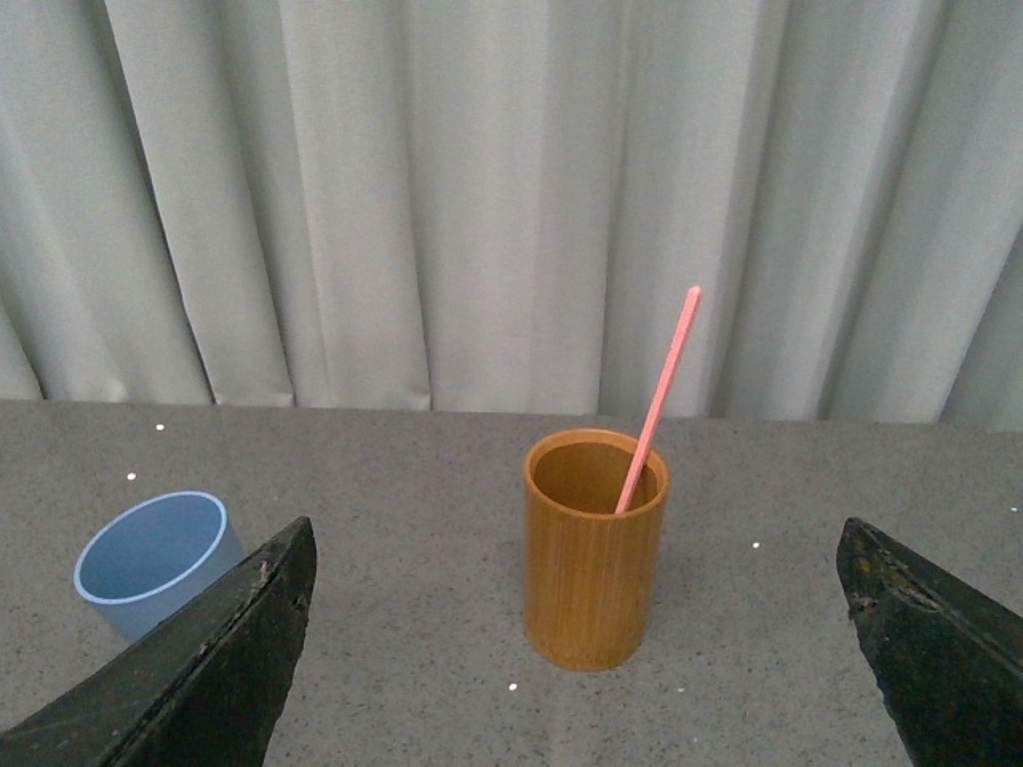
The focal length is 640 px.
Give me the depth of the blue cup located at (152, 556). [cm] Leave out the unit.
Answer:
38
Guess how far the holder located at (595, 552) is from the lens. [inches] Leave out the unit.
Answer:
13
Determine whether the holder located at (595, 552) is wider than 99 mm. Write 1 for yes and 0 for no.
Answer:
0
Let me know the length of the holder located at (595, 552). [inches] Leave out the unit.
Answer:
6
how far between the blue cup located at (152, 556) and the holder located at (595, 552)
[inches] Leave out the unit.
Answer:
10
